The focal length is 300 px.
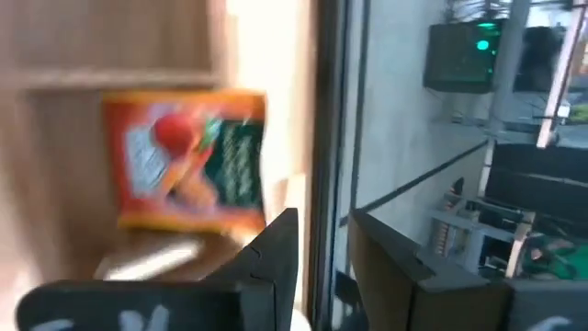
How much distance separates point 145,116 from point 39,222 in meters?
0.065

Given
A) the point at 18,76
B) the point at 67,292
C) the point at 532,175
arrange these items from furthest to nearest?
1. the point at 532,175
2. the point at 18,76
3. the point at 67,292

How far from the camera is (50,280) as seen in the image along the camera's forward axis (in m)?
0.134

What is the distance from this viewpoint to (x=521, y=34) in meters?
2.111

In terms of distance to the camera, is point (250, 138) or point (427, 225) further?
point (427, 225)

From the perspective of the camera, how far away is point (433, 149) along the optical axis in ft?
9.228

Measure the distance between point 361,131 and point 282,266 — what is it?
186.7cm

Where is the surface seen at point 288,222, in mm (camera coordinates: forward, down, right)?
(92, 17, -2)

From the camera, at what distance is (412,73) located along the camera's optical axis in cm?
218.7

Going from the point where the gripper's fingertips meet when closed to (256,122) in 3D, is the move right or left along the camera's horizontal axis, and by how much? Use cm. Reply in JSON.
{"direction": "left", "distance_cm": 2.7}

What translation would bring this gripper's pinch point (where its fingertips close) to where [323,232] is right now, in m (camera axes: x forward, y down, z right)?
(0.173, 0.042, 0.016)

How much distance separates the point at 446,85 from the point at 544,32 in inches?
29.13

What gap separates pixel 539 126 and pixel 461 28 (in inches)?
38.13

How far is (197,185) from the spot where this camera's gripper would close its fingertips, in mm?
61

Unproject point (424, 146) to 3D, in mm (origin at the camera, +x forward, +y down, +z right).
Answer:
(2656, -188, 1145)

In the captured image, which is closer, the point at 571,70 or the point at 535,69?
the point at 571,70

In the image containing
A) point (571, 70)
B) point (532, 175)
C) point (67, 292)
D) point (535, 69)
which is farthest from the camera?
point (532, 175)

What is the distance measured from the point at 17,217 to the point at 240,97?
4.20 inches

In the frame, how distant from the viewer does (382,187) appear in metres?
2.236

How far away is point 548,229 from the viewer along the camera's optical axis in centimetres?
295.1

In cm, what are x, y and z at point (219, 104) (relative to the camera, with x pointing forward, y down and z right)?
(12.1, -2.6, -3.1)

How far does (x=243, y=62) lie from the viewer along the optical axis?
7.50 inches

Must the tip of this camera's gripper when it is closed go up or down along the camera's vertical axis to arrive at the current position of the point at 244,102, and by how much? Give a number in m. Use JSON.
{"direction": "up", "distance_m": 0.045}

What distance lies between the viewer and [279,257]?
6.9 cm

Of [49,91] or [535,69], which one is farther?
[535,69]

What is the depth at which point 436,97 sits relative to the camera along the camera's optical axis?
261.6 cm

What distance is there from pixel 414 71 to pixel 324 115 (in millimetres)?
2240
